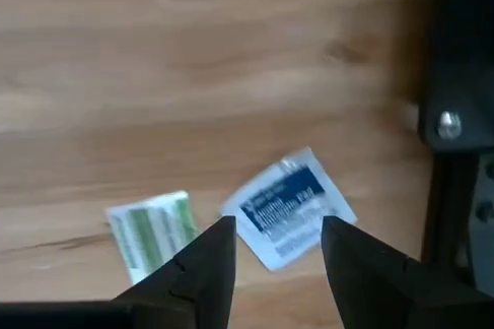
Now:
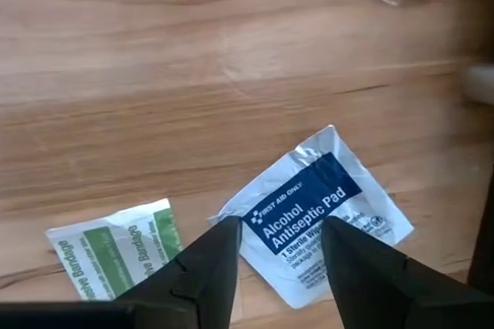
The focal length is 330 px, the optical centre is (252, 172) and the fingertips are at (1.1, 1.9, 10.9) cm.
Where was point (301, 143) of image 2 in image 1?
[285, 157]
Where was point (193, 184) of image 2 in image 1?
[206, 181]
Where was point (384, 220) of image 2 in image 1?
[338, 212]
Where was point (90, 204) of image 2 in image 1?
[136, 193]
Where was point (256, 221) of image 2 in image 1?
[249, 209]
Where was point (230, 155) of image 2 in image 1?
[234, 163]
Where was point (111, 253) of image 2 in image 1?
[146, 228]
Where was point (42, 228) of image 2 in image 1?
[103, 208]
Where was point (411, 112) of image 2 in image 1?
[362, 136]
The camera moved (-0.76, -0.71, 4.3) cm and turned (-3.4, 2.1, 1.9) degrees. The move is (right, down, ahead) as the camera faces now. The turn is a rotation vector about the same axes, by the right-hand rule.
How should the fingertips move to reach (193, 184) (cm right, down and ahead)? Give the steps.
Same point in image 1: (206, 181)
Lens distortion: small
Corrected for the turn = (206, 181) rotated by (3.4, -2.1, -1.9) degrees = (194, 163)
Disparity in y = 163 - 184 = -21 px
Pixels from centre = 163 - 172 = -9 px
Depth = (focal length * move down - pixels from centre * move ahead) / disparity = (330 * (-0.71) - (-9) * 4.3) / (-21) = (-234.3 - (-38.7)) / (-21) = -195.6 / (-21) = 9.3 cm
Right of the camera = (x - centre x) * depth / focal length = (193 - 252) * 9.3 / 330 = -1.7 cm
Down from the camera = (y - centre y) * depth / focal length = (184 - 172) * 9.3 / 330 = 0.3 cm
From the fingertips = (right, down, depth) - fingertips = (-1.7, 0.3, 9.3) - (1.1, 1.9, 10.9) = (-2.8, -1.6, -1.6) cm
Between the fingers? no
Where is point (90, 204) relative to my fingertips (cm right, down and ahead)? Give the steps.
Same point in image 1: (136, 193)
Lens distortion: small
Corrected for the turn = (136, 193) rotated by (3.4, -2.1, -1.9) degrees = (123, 178)
Disparity in x = 123 - 90 = 33 px
Pixels from centre = 123 - 252 = -129 px
Depth = (focal length * move right - pixels from centre * move ahead) / disparity = (330 * (-0.76) - (-129) * 4.3) / 33 = (-250.8 - (-554.7)) / 33 = 303.9 / 33 = 9.2 cm
Right of the camera = (x - centre x) * depth / focal length = (90 - 252) * 9.2 / 330 = -4.5 cm
Down from the camera = (y - centre y) * depth / focal length = (204 - 172) * 9.2 / 330 = 0.9 cm
From the fingertips = (right, down, depth) - fingertips = (-4.5, 0.9, 9.2) - (1.1, 1.9, 10.9) = (-5.6, -1.0, -1.7) cm
Between the fingers? no
